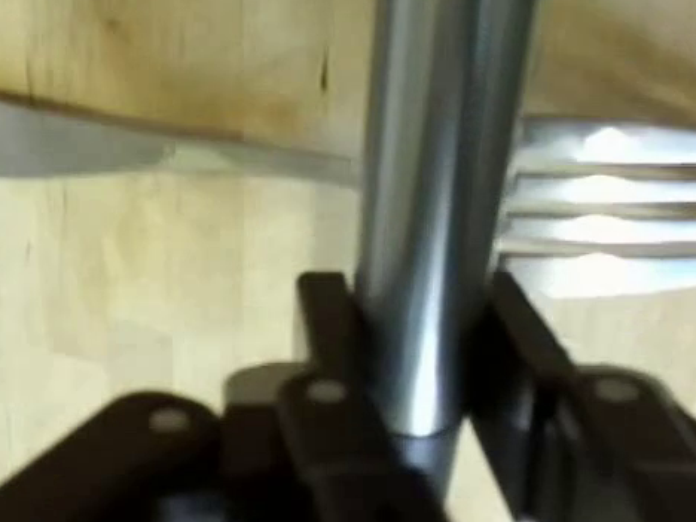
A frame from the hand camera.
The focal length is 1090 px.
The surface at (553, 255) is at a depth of 0.25m.
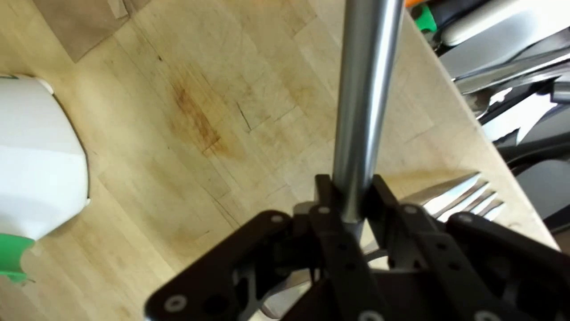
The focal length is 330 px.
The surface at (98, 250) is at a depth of 0.36m.
